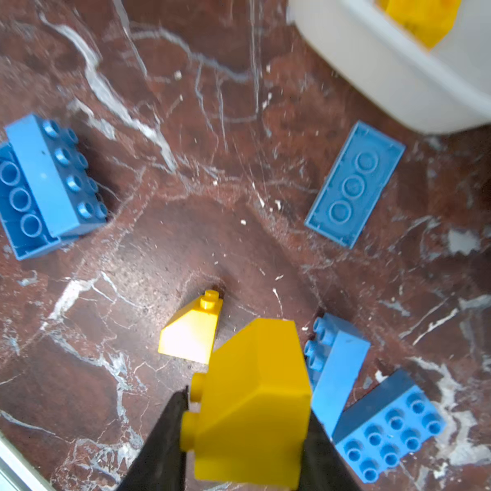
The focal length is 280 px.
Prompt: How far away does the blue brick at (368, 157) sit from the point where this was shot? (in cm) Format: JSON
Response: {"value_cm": 16.7}

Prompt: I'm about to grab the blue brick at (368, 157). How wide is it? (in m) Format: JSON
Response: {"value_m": 0.033}

